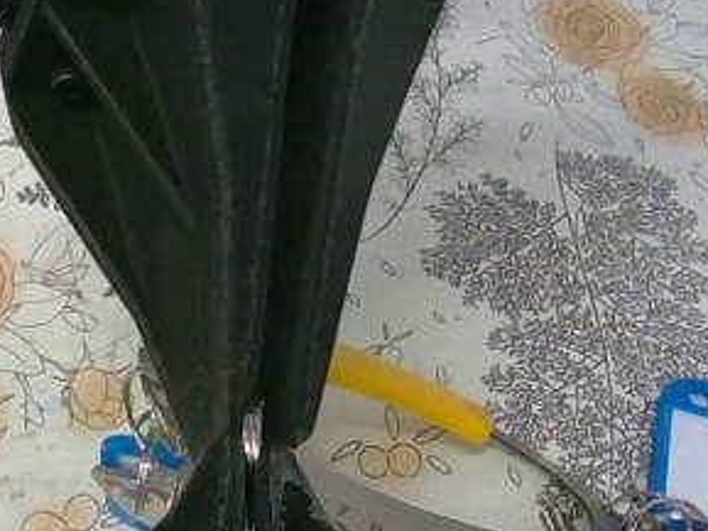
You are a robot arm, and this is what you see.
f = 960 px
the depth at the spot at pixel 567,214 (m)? 0.301
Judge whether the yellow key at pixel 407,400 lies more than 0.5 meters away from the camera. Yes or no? no
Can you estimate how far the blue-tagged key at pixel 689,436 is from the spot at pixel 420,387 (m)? 0.074
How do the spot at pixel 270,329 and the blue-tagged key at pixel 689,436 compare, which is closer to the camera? spot at pixel 270,329
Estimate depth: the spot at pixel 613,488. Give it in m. 0.248
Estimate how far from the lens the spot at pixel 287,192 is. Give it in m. 0.152
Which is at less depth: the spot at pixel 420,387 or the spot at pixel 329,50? spot at pixel 329,50
